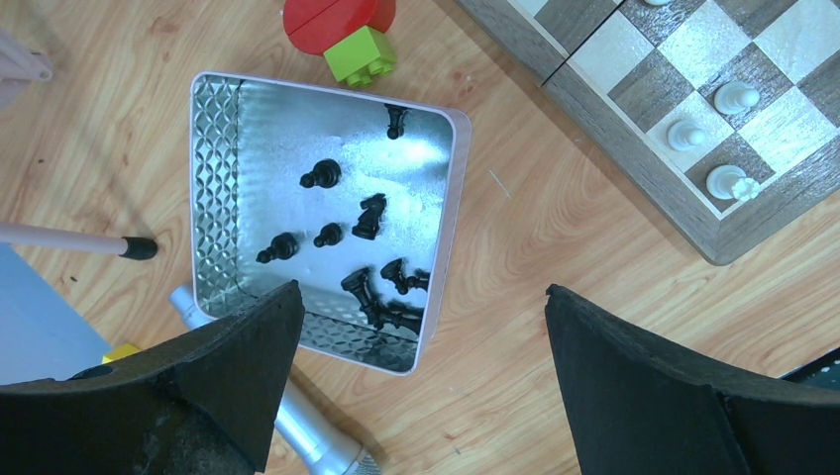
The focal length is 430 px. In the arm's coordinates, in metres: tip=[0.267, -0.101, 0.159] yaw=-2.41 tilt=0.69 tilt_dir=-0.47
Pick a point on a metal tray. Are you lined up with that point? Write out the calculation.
Metal tray: pixel (213, 179)
Where the gripper would land, going straight down: (486, 214)
Gap right in the picture ~ -0.189 m
Gap up in the picture ~ 0.018 m
Picture right, in the arm's axes = (cos(yaw), sin(yaw)) = (cos(-2.41), sin(-2.41)) = (-0.744, -0.668)
Picture up, in the arm's axes = (-sin(yaw), cos(yaw)) = (0.668, -0.744)
Move = gap right * picture right + gap up * picture up = -0.189 * (-0.744, -0.668) + 0.018 * (0.668, -0.744) = (0.153, 0.113) m
Goal = tip + move = (0.267, -0.101) + (0.153, 0.113) = (0.420, 0.012) m
Length of the move = sqrt(0.153**2 + 0.113**2) = 0.190 m
Lined up (within 0.02 m)? 0.190 >= 0.02, so no
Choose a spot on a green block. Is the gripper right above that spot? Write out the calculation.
Green block: pixel (362, 52)
Where the gripper would land, going straight down: (486, 214)
Gap right in the picture ~ -0.072 m
Gap up in the picture ~ 0.097 m
Picture right, in the arm's axes = (cos(yaw), sin(yaw)) = (cos(-2.41), sin(-2.41)) = (-0.744, -0.668)
Picture up, in the arm's axes = (-sin(yaw), cos(yaw)) = (0.668, -0.744)
Move = gap right * picture right + gap up * picture up = -0.072 * (-0.744, -0.668) + 0.097 * (0.668, -0.744) = (0.118, -0.024) m
Goal = tip + move = (0.267, -0.101) + (0.118, -0.024) = (0.385, -0.125) m
Length of the move = sqrt(0.118**2 + (-0.024)**2) = 0.120 m
Lined up (within 0.02 m)? 0.120 >= 0.02, so no
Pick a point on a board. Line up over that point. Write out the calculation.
Board: pixel (634, 129)
Where the gripper would land, going straight down: (486, 214)
Gap right in the picture ~ 0.081 m
Gap up in the picture ~ 0.057 m
Picture right, in the arm's axes = (cos(yaw), sin(yaw)) = (cos(-2.41), sin(-2.41)) = (-0.744, -0.668)
Picture up, in the arm's axes = (-sin(yaw), cos(yaw)) = (0.668, -0.744)
Move = gap right * picture right + gap up * picture up = 0.081 * (-0.744, -0.668) + 0.057 * (0.668, -0.744) = (-0.022, -0.097) m
Goal = tip + move = (0.267, -0.101) + (-0.022, -0.097) = (0.245, -0.198) m
Length of the move = sqrt((-0.022)**2 + (-0.097)**2) = 0.099 m
Lined up before the move (within 0.02 m)? 0.099 >= 0.02, so no
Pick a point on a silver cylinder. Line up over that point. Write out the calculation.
Silver cylinder: pixel (307, 434)
Where the gripper would land, going straight down: (486, 214)
Gap right in the picture ~ -0.130 m
Gap up in the picture ~ -0.183 m
Picture right, in the arm's axes = (cos(yaw), sin(yaw)) = (cos(-2.41), sin(-2.41)) = (-0.744, -0.668)
Picture up, in the arm's axes = (-sin(yaw), cos(yaw)) = (0.668, -0.744)
Move = gap right * picture right + gap up * picture up = -0.130 * (-0.744, -0.668) + (-0.183) * (0.668, -0.744) = (-0.026, 0.223) m
Goal = tip + move = (0.267, -0.101) + (-0.026, 0.223) = (0.241, 0.122) m
Length of the move = sqrt((-0.026)**2 + 0.223**2) = 0.225 m
Lined up before the move (within 0.02 m)? 0.225 >= 0.02, so no
